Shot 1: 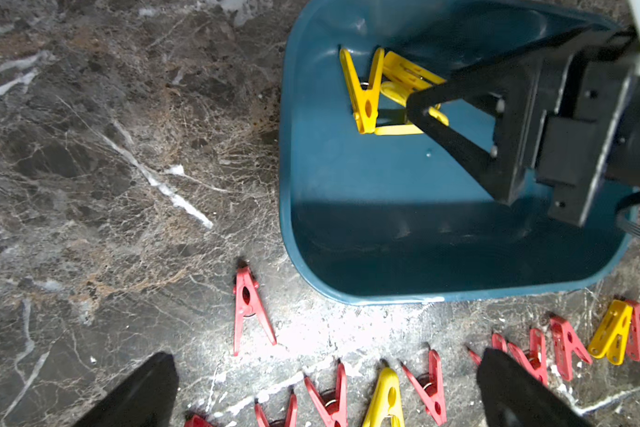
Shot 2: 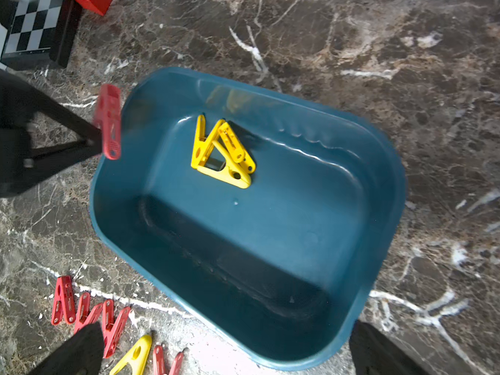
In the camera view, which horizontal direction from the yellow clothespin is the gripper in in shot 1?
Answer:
Left
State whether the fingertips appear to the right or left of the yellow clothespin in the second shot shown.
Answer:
Right
